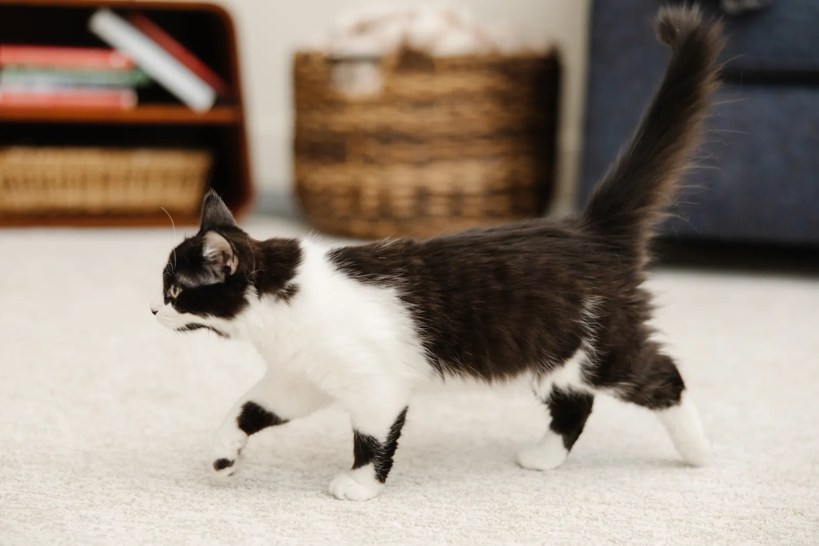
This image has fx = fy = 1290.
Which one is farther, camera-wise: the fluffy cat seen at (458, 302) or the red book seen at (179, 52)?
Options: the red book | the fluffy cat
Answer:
the red book
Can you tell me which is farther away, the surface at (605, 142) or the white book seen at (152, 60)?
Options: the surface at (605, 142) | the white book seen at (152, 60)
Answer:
the white book seen at (152, 60)
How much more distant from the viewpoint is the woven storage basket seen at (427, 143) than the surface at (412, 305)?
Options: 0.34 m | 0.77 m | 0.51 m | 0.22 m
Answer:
0.77 m
